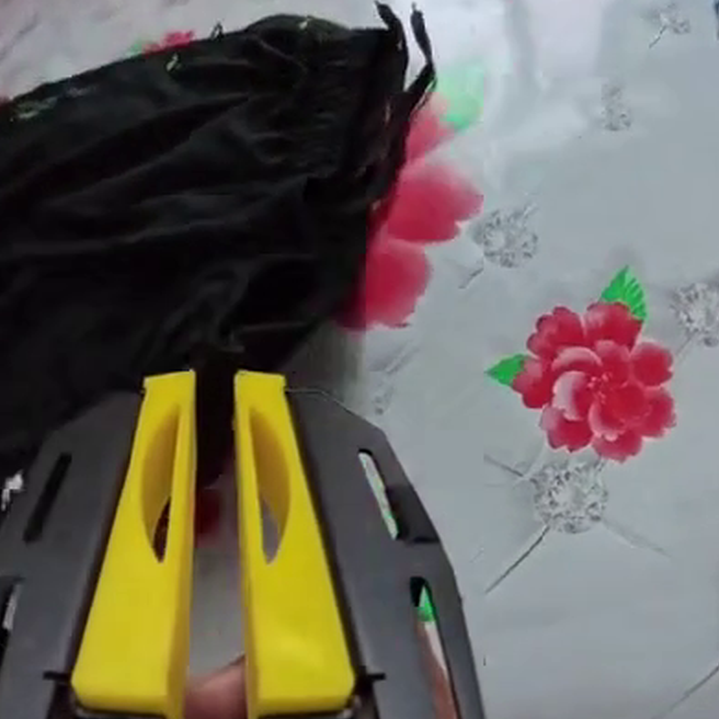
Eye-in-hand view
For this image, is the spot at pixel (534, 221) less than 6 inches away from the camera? no
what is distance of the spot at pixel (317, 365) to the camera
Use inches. 11.8 inches or so.
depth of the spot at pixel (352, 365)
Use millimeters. Roughly 294 millimeters.
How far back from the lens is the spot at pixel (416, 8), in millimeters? The depth is 376 millimeters.
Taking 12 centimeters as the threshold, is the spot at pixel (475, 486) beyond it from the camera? yes
